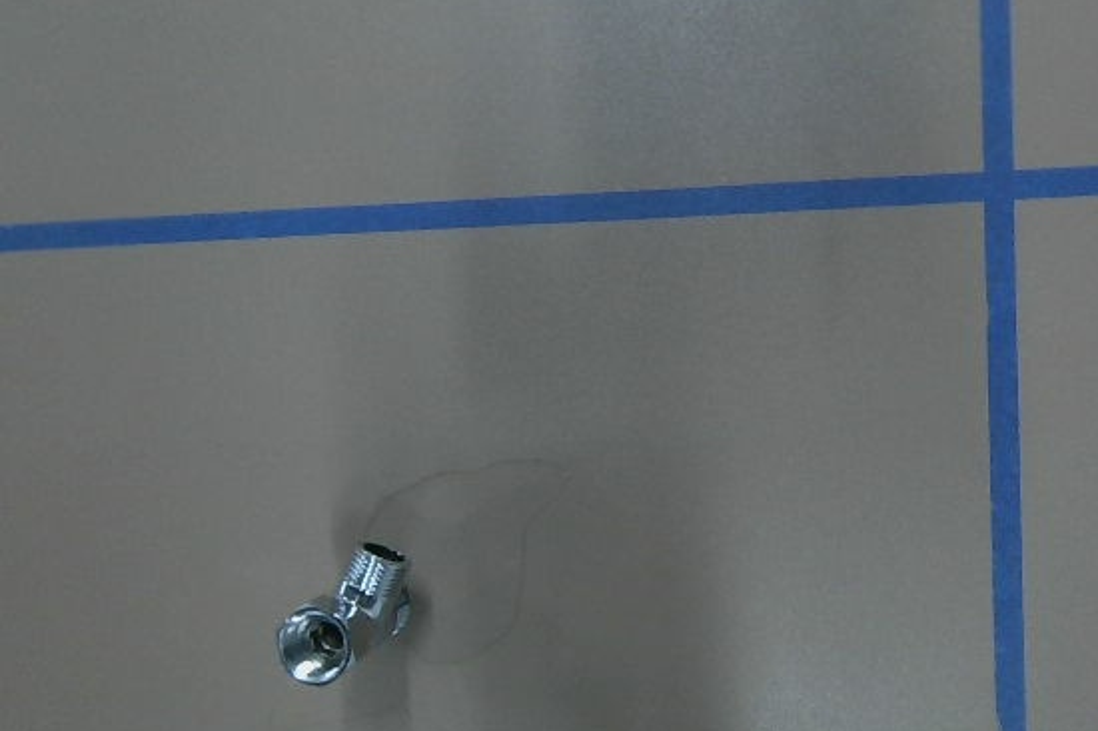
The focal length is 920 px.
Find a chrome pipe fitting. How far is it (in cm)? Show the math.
Location: (330, 632)
Edges: (290, 674), (408, 563)
Span in the image = √((408 − 290)² + (674 − 563)²) = 162 px
True span ≈ 4.9 cm
Depth = focal length × true span / span in the image = 920 × 4.9 / 162 = 27.8 cm
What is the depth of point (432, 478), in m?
0.34
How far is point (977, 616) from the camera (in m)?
0.32
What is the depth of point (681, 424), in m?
0.33
